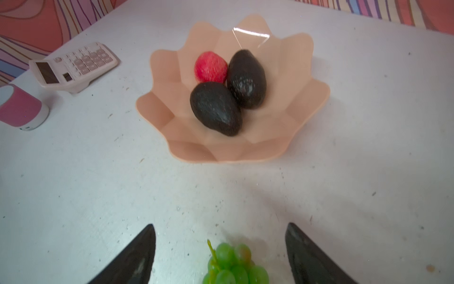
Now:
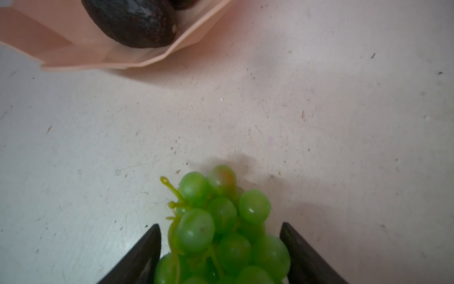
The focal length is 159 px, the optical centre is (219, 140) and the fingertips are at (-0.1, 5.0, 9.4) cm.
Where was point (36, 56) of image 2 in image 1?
[156, 127]
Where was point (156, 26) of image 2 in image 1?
[228, 127]
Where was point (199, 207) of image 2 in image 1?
[226, 268]
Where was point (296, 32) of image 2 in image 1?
[321, 153]
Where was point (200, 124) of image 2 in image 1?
[238, 197]
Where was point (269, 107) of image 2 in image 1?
[288, 203]
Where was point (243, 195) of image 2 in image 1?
[253, 267]
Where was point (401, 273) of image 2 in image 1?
out of view
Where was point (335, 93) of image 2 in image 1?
[338, 211]
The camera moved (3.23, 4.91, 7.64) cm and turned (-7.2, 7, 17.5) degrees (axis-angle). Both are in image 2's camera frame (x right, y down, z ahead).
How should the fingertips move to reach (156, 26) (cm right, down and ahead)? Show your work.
Same point in image 1: (228, 127)
Lens distortion: small
With the camera's turn undone = (228, 127) rotated by (7.2, -7, -17.5) degrees = (201, 108)
Shift in y = 108 - 26 = 82 px
Pixels from centre = 108 - 140 = -32 px
Depth = (focal length · move down - pixels from centre · move ahead) / shift = (159 · 4.91 - (-32) · 7.64) / 82 = (780.69 - (-244.48)) / 82 = 1025.17 / 82 = 12.5 cm
Right of the camera ≈ -4.9 cm
Down from the camera ≈ -8.4 cm
From the fingertips = (right, down, depth) - fingertips = (-4.9, -8.4, 12.5) - (-0.1, 5.0, 9.4) = (-4.8, -13.4, 3.1) cm
Between the fingers? no
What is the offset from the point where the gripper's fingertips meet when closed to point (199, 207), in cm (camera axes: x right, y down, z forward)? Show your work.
Same point in image 1: (226, 268)
Lens distortion: small, but non-square pixels can throw off triangulation
Depth by eye ≈ 9.6 cm
Right of the camera ≈ -1.2 cm
Down from the camera ≈ 3.8 cm
From the fingertips = (right, down, depth) - fingertips = (-1.2, 3.8, 9.6) - (-0.1, 5.0, 9.4) = (-1.1, -1.2, 0.2) cm
Between the fingers? maybe
